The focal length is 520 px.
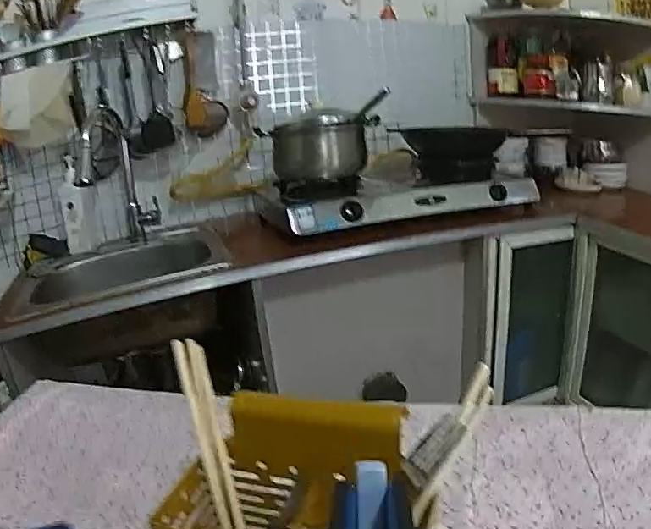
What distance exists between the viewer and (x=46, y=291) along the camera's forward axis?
113.1 centimetres

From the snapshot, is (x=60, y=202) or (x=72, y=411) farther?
(x=60, y=202)

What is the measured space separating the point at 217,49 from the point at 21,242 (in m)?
0.81

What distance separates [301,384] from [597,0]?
1.82m

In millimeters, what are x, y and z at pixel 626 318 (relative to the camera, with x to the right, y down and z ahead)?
(834, 123, 1274)

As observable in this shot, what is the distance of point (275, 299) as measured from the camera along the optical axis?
1.15 m

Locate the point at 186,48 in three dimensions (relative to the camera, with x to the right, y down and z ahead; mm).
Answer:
(-403, -635, 1387)

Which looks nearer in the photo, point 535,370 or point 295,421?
point 295,421

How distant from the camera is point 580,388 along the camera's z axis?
4.833 ft

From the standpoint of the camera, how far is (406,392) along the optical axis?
1386mm

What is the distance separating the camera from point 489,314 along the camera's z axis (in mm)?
1341

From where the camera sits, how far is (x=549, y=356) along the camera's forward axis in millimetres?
1487

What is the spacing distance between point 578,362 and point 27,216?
1.74m

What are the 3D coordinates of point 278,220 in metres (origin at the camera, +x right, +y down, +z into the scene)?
(-0.112, -0.107, 1.252)

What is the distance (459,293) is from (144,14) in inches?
46.60

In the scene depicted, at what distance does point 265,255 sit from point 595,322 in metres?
0.97

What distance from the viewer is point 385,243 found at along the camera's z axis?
116.2 cm

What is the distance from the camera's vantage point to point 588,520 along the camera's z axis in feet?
1.17

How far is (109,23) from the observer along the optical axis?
1.27 metres

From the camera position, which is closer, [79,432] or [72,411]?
[79,432]

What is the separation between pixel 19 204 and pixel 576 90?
1.80 m

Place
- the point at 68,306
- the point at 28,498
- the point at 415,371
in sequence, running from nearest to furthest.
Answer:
the point at 28,498
the point at 68,306
the point at 415,371

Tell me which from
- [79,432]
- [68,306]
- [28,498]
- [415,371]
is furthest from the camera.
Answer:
[415,371]
